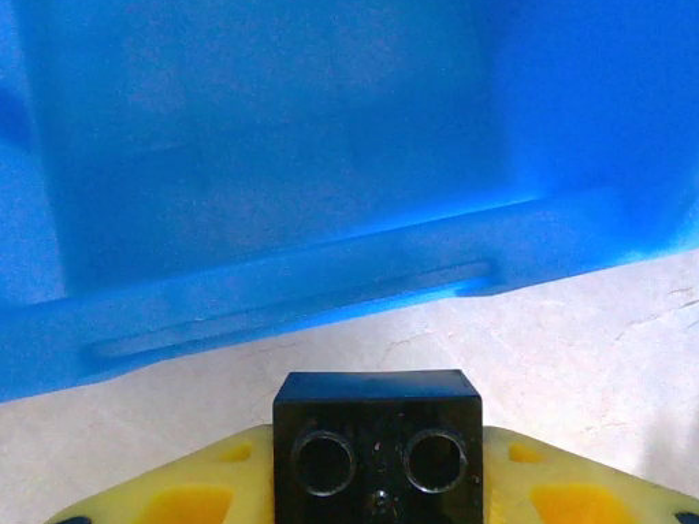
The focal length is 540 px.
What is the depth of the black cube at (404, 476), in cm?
7.6
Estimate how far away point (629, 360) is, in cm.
15.5
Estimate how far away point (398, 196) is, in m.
0.149
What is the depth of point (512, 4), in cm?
12.7
